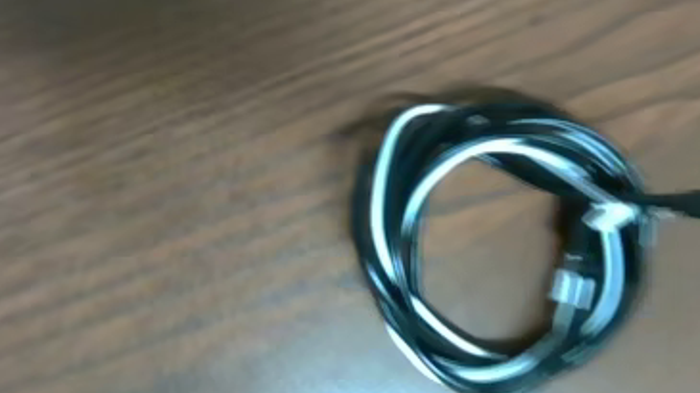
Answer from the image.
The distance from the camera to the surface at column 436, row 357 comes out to 24 cm.
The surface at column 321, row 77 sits 25 cm from the camera.
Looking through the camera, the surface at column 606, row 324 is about 25 cm away.
